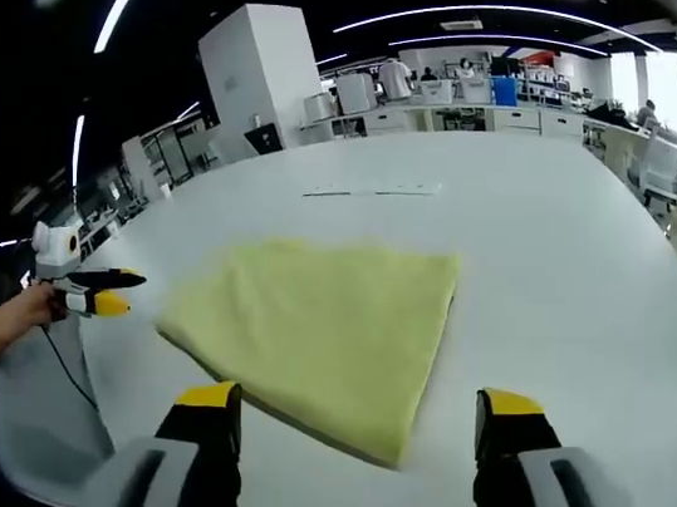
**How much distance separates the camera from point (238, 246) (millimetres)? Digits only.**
443

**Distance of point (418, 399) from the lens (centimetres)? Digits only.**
16.1

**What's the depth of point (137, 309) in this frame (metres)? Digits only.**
0.373

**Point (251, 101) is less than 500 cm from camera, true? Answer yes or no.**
yes

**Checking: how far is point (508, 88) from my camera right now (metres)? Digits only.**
1.545

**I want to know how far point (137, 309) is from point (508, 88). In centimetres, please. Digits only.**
257.7

